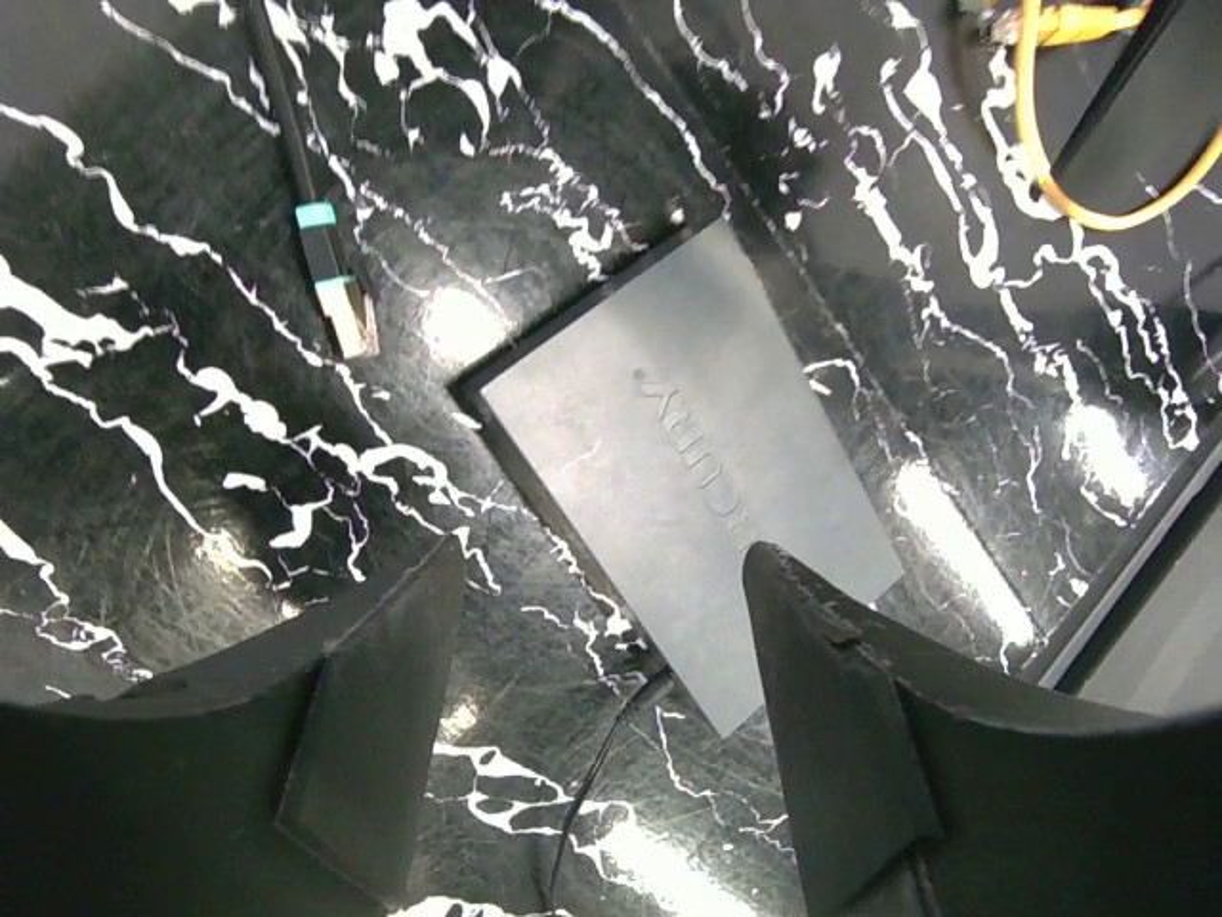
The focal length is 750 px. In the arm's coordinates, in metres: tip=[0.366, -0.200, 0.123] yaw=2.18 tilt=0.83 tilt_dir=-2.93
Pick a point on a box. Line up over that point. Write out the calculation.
Box: pixel (697, 478)
Where the gripper would land: (479, 487)
Error right in the image ≈ 0.068 m
Error up in the image ≈ 0.004 m
Image right, in the arm's axes = (cos(yaw), sin(yaw)) = (cos(2.18), sin(2.18)) = (-0.572, 0.820)
Image up, in the arm's axes = (-sin(yaw), cos(yaw)) = (-0.820, -0.572)
Move = error right * image right + error up * image up = 0.068 * (-0.572, 0.820) + 0.004 * (-0.820, -0.572) = (-0.042, 0.053) m
New position = tip + move = (0.366, -0.200) + (-0.042, 0.053) = (0.324, -0.147) m
Length of the move = sqrt((-0.042)^2 + 0.053^2) = 0.068 m
Lined up before moving (within 0.02 m)? 0.068 >= 0.02, so no
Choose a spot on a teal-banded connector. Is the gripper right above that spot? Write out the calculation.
Teal-banded connector: pixel (329, 268)
Where the gripper would land: (479, 487)
Error right in the image ≈ -0.047 m
Error up in the image ≈ 0.068 m
Image right, in the arm's axes = (cos(yaw), sin(yaw)) = (cos(2.18), sin(2.18)) = (-0.572, 0.820)
Image up, in the arm's axes = (-sin(yaw), cos(yaw)) = (-0.820, -0.572)
Move = error right * image right + error up * image up = -0.047 * (-0.572, 0.820) + 0.068 * (-0.820, -0.572) = (-0.029, -0.077) m
New position = tip + move = (0.366, -0.200) + (-0.029, -0.077) = (0.337, -0.277) m
Length of the move = sqrt((-0.029)^2 + (-0.077)^2) = 0.082 m
Lined up (within 0.02 m)? 0.082 >= 0.02, so no
